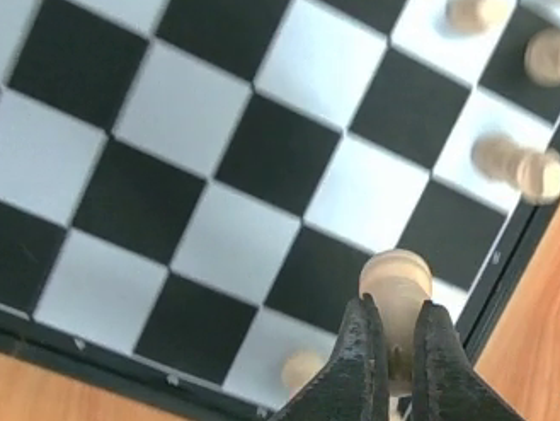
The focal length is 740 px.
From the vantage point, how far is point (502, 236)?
0.27m

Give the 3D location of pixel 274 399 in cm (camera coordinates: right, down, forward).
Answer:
(-0.1, 7.2, 28.4)

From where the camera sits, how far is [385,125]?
0.868 ft

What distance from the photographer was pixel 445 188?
0.884ft

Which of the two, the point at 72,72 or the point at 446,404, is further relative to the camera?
the point at 72,72

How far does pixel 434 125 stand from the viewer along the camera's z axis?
0.868ft

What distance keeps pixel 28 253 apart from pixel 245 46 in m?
0.10

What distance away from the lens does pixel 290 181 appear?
0.27 m

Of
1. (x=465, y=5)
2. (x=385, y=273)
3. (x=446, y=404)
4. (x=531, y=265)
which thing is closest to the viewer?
(x=446, y=404)

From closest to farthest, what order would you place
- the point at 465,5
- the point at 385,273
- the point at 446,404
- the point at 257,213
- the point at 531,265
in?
1. the point at 446,404
2. the point at 385,273
3. the point at 465,5
4. the point at 257,213
5. the point at 531,265

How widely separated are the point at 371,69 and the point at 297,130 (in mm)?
34

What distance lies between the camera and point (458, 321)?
0.28 m

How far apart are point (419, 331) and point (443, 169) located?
0.16m

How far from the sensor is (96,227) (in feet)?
0.89

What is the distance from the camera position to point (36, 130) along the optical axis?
10.39 inches

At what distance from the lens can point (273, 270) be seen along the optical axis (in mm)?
274

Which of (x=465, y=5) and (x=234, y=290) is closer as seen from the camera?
(x=465, y=5)

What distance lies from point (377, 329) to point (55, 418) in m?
0.22

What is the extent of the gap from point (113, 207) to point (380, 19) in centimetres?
11.4

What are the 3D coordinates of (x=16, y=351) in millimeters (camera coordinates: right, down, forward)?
(-91, 50, 277)

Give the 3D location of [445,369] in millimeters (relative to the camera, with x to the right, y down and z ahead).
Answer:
(23, 22, 101)

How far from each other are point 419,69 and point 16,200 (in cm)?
14.6

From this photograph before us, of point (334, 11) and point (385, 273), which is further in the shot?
point (334, 11)
